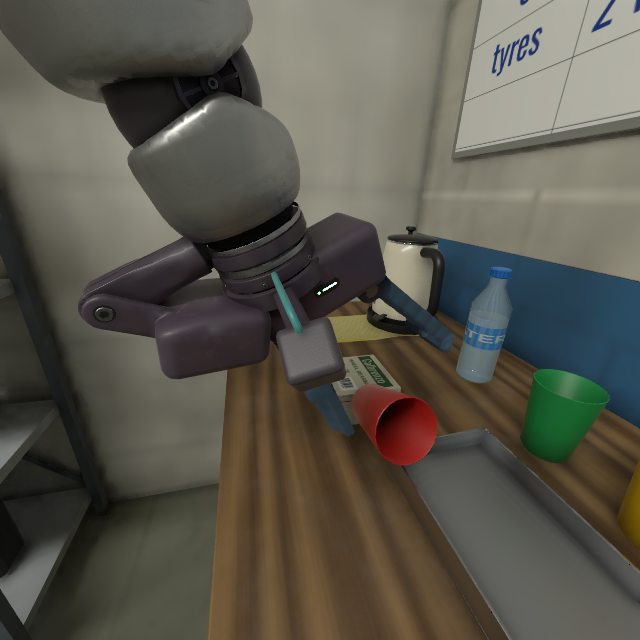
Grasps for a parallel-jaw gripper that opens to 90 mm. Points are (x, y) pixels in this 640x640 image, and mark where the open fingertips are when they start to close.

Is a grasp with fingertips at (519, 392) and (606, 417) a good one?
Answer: Yes

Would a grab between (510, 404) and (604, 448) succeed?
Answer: No

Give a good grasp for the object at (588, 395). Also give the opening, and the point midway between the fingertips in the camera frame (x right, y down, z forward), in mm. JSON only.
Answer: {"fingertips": [[520, 389], [609, 423]], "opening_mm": 90, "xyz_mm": [304, 107, 376]}

